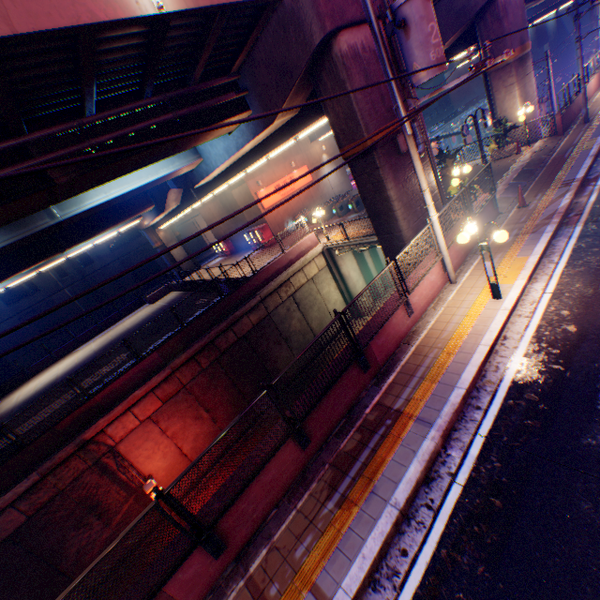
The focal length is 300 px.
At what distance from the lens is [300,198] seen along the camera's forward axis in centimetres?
2934

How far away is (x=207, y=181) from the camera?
18.7 meters

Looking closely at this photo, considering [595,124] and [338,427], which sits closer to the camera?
[338,427]

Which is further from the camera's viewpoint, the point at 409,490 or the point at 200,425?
the point at 200,425

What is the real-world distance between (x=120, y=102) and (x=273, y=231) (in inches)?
742

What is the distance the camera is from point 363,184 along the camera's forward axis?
10.9 metres

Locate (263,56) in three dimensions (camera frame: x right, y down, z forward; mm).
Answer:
(-1178, -7938, 9789)

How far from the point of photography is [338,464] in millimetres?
6160

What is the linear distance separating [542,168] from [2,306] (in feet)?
166

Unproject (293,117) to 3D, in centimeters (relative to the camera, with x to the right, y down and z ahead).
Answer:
(-25, -741, 1220)

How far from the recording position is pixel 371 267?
22.4m

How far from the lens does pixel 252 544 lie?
5.56 meters

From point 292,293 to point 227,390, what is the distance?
6.89m

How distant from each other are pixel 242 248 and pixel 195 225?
18.7 meters

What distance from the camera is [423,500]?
16.7 feet

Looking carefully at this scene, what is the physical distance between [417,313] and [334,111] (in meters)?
7.09

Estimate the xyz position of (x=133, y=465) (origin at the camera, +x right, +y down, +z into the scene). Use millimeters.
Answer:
(-7714, 7670, 13906)

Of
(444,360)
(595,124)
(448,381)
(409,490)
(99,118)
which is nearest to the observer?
(409,490)

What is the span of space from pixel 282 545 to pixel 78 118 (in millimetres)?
11538

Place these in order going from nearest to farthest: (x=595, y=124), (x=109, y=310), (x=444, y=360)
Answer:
(x=444, y=360) → (x=595, y=124) → (x=109, y=310)

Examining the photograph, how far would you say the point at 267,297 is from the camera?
59.0 feet

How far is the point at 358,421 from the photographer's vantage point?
684 centimetres

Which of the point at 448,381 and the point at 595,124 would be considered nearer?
the point at 448,381
